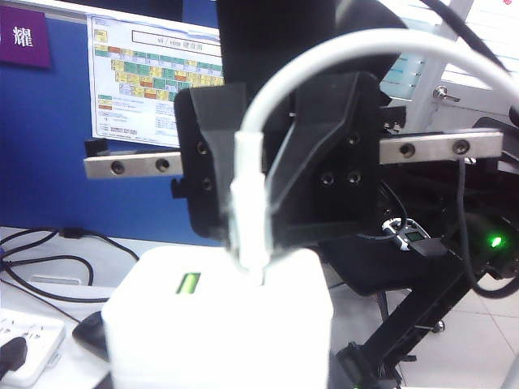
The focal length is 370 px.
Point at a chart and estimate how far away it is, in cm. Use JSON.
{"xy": [147, 77], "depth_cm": 61.9}
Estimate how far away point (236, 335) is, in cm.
7.3
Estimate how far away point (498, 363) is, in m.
1.585
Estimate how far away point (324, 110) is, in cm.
12.5
